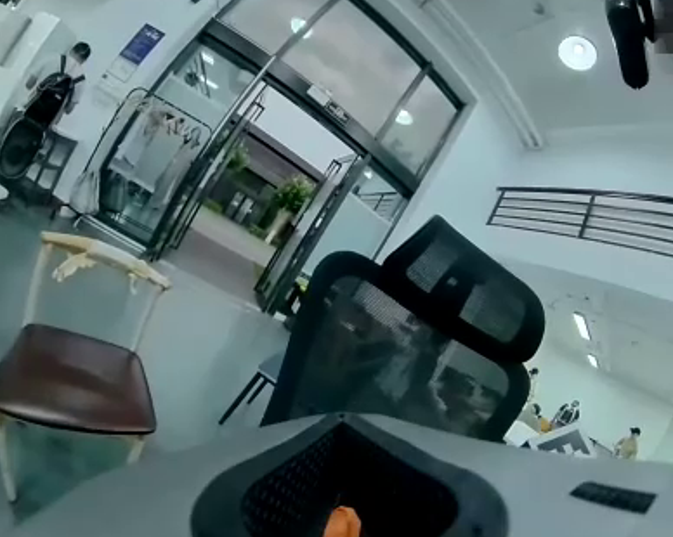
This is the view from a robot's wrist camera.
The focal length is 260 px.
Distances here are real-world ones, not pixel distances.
Input: Checking: how far is the spot at pixel column 392, row 58 from the spot at pixel column 247, row 421? Tell me briefly.
Output: Roughly 4.71 m.
Input: Compute the depth of the spot at pixel column 413, row 250 in camera coordinates. Tell me briefly.
Output: About 0.41 m.
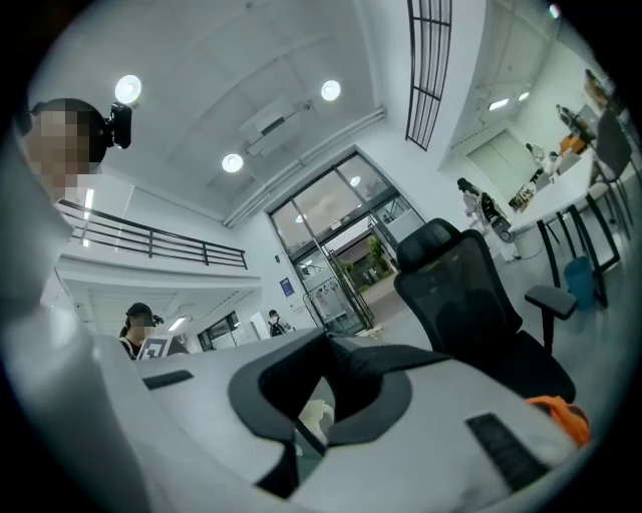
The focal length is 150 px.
Input: Checking: how far is the spot at pixel column 415, row 239 from the spot at pixel column 394, row 322? Tell me briefly.
Output: Roughly 2.80 m.
Input: Compute the depth of the spot at pixel column 415, row 239 in camera coordinates. Tell me briefly.
Output: About 0.73 m.
